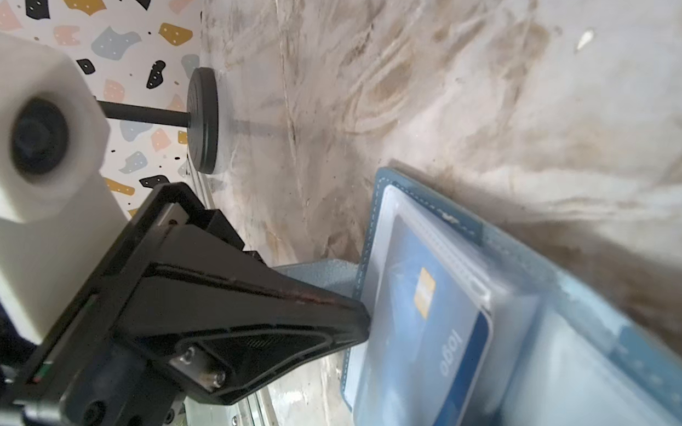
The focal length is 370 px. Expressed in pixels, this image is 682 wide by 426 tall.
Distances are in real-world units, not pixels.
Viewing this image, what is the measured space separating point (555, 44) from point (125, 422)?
0.169m

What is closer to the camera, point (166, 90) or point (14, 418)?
point (14, 418)

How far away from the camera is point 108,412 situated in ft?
0.397

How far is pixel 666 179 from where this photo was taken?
0.062 m

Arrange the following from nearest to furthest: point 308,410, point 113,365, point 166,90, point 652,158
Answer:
point 652,158 → point 113,365 → point 308,410 → point 166,90

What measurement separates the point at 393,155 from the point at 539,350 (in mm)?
84

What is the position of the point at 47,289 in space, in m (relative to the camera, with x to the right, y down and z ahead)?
(-0.092, 0.024, 0.128)

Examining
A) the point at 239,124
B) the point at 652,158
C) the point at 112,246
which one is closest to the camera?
the point at 652,158

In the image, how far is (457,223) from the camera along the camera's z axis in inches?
4.02

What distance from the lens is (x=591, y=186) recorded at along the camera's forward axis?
7.4 cm

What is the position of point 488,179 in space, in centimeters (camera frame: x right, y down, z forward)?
(4.1, -0.8, 9.8)

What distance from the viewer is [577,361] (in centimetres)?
6.5

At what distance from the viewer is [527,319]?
0.243 feet

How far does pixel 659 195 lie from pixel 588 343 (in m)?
0.029

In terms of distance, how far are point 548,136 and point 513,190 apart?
15 millimetres

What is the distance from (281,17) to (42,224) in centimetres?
17.9

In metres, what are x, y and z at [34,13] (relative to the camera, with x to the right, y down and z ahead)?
(-0.366, -0.223, 0.516)

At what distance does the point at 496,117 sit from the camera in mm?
97

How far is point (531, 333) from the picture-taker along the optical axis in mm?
74

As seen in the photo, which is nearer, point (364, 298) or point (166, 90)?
point (364, 298)

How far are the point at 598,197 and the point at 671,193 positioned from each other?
0.51 inches

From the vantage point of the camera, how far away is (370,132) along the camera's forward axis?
153 millimetres

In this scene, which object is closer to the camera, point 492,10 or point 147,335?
point 492,10
